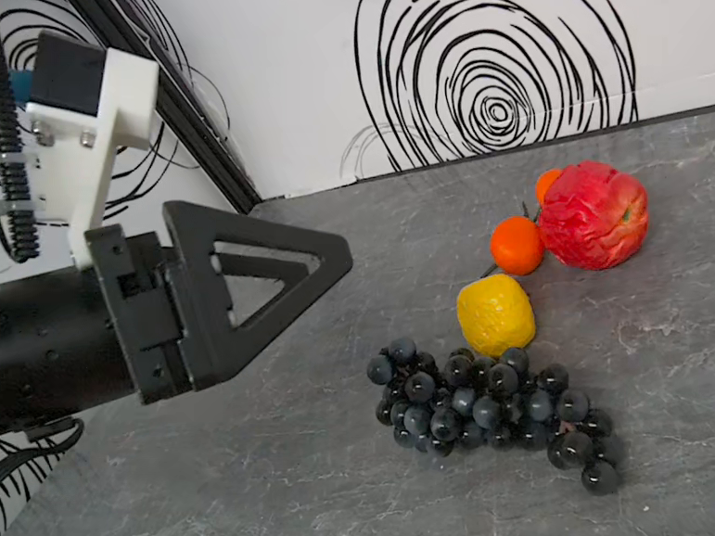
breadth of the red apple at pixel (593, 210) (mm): 74
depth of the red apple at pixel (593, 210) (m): 0.418
